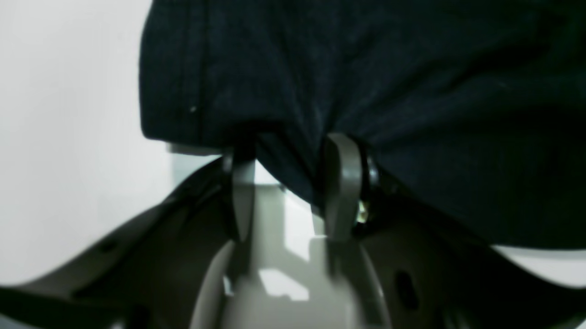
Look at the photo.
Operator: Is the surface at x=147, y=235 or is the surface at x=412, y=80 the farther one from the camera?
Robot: surface at x=412, y=80
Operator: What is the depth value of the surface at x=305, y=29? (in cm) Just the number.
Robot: 11.8
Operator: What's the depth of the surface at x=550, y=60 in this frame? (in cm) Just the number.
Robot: 11.8
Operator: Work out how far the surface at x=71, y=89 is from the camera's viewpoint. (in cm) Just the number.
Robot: 12.4
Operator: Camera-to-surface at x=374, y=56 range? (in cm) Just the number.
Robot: 11.9
